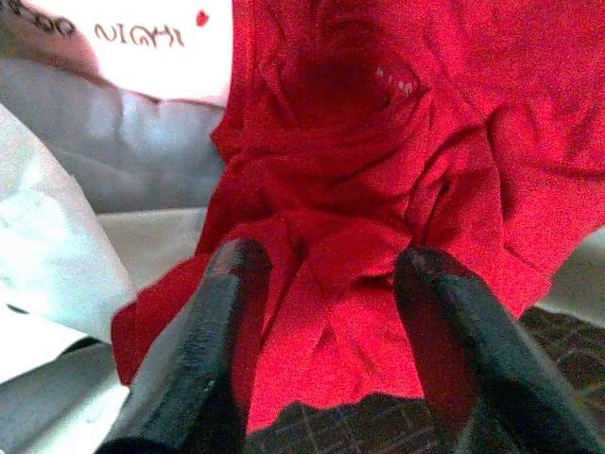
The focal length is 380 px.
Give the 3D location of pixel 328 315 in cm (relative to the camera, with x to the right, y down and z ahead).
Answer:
(1.0, 3.5, 14.2)

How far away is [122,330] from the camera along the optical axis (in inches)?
5.28

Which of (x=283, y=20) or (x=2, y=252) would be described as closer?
(x=2, y=252)

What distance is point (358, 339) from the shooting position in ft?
0.497

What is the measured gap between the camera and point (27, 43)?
242mm

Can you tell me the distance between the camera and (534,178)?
0.624ft

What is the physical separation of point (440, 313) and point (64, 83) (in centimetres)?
27.2

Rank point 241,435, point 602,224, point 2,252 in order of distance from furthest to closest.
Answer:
1. point 602,224
2. point 2,252
3. point 241,435

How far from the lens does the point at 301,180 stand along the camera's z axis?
20.9 cm

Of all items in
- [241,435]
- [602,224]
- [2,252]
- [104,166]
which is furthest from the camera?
[104,166]

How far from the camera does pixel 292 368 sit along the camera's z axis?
0.414 feet

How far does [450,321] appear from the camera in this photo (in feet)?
0.223

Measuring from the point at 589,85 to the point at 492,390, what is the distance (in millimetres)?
193

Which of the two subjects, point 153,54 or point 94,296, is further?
point 153,54

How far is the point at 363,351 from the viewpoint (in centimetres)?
15.2

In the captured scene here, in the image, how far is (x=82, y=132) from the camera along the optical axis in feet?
0.774

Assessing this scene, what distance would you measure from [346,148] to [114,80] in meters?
0.168

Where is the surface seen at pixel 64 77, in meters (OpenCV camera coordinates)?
(-0.155, -0.095, 0.249)

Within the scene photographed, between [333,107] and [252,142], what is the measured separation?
0.182 ft

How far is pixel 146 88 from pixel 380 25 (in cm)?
16.2

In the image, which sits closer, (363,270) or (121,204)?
(363,270)

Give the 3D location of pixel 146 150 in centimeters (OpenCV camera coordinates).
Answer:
(-10.0, -4.6, 24.6)

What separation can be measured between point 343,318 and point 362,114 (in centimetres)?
13.5
